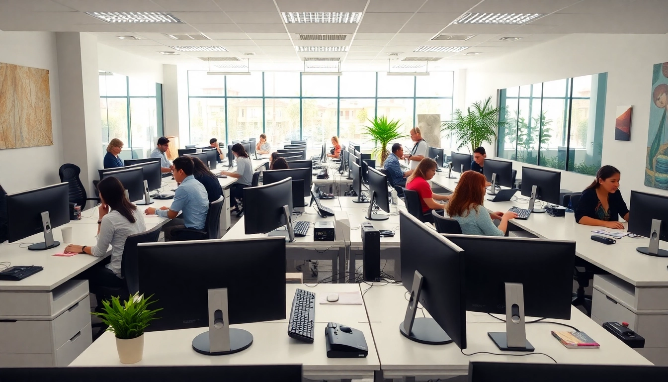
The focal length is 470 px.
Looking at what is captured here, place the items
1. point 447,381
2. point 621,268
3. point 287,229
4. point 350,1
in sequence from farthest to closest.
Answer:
point 350,1
point 287,229
point 621,268
point 447,381

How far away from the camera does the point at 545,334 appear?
2213 mm

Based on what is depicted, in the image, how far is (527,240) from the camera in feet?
6.59

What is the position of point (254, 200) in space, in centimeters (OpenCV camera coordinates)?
(-59, 7, 348)

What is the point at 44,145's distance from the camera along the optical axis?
7.26 meters

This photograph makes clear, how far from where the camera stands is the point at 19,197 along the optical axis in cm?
343

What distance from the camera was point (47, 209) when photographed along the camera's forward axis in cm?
370

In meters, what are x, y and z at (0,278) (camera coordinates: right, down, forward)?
(-2.12, 0.56, 2.97)

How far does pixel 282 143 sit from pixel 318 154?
1.35 meters

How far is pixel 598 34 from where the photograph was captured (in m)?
7.18

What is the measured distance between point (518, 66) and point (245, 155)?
6083 millimetres

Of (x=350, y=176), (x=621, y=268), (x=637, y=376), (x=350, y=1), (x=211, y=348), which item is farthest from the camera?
(x=350, y=176)

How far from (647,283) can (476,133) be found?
322 inches

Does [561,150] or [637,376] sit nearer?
[637,376]

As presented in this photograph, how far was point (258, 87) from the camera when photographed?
13.8 m

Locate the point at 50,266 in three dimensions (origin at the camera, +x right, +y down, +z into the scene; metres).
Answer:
(-1.97, 0.52, 3.25)

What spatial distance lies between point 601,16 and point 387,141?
654cm

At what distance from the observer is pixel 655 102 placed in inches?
236

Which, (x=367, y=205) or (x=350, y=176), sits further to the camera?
(x=350, y=176)

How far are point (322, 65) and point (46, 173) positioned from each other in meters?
7.00

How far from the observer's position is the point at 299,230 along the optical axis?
4082 millimetres

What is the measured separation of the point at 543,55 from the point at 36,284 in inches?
347

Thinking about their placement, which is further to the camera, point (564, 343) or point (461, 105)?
point (461, 105)
